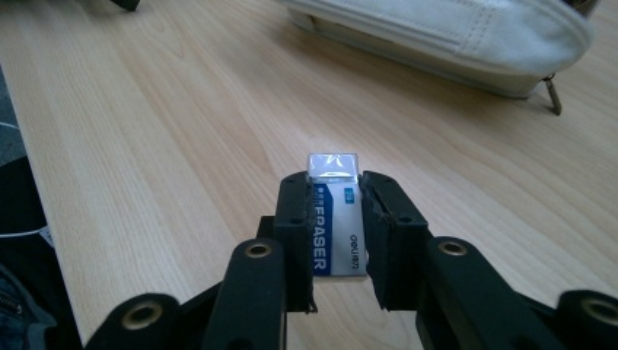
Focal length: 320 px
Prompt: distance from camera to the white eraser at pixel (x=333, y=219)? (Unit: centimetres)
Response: 9.6 centimetres

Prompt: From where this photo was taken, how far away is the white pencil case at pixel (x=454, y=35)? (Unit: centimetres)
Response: 16.2 centimetres

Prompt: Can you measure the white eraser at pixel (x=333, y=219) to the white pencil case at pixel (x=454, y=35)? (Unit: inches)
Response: 5.0 inches

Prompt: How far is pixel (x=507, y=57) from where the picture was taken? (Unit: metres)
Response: 0.155 metres

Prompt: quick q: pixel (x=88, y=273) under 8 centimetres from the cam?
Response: No

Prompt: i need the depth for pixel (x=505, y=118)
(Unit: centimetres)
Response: 21.8 centimetres

